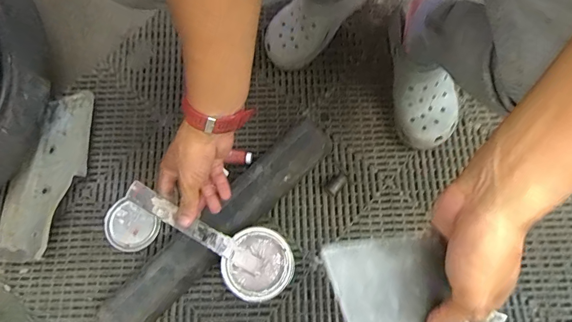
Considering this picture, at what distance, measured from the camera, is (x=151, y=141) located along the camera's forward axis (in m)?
0.77

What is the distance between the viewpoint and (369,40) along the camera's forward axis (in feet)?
2.67

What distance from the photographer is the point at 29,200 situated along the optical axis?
70.6 cm

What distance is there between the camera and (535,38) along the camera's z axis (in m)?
0.35

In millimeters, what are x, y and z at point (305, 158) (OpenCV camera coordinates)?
(33, -4, 685)

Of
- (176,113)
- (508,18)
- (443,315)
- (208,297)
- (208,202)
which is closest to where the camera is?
(443,315)

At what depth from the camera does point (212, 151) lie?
0.46 meters

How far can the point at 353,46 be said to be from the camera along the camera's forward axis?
807 millimetres

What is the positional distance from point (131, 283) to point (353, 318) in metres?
0.42

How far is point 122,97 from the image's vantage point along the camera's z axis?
792 millimetres

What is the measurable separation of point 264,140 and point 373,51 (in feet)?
0.95

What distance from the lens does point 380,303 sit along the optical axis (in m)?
0.34

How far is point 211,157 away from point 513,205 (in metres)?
0.31

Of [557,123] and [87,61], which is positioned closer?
[557,123]

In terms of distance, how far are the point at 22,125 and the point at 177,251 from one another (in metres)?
0.36

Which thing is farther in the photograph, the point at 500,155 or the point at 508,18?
the point at 508,18

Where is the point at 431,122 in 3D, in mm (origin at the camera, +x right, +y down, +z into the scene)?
(266, -71, 720)

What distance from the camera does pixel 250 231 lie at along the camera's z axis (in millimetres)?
596

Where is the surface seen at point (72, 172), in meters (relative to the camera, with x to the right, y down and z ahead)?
(-0.383, 0.020, 0.704)

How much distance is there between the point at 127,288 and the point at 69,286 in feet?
0.48

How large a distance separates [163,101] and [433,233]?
61.6 cm

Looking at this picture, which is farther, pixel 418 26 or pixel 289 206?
pixel 289 206

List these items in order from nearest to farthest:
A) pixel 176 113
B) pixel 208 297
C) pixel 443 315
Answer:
pixel 443 315
pixel 208 297
pixel 176 113
